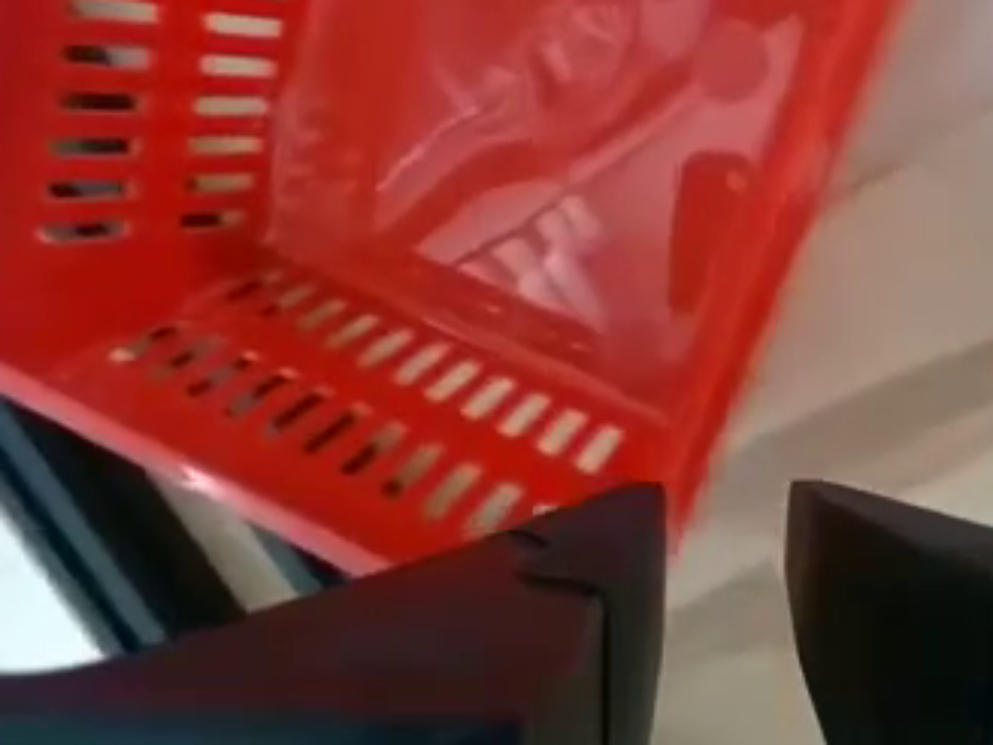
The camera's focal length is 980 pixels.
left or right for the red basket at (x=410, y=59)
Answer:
Left
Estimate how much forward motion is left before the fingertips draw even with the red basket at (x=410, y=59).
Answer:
8.6 cm
